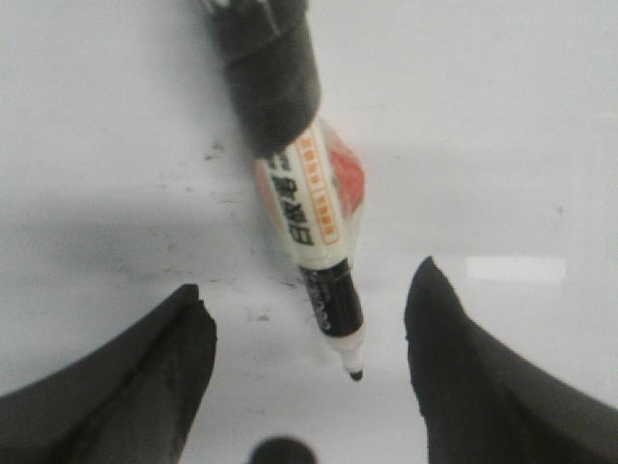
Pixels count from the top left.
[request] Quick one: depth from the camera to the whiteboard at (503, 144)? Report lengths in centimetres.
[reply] 12.8 centimetres.
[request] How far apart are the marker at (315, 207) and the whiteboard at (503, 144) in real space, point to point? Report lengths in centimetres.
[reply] 5.6 centimetres.
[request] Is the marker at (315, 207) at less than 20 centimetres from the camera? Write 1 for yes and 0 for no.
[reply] 1
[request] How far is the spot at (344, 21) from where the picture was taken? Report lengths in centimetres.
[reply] 11.2 centimetres.
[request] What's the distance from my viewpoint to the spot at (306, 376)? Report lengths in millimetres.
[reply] 189 millimetres.
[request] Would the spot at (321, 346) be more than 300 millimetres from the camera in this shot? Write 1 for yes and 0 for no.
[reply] 0
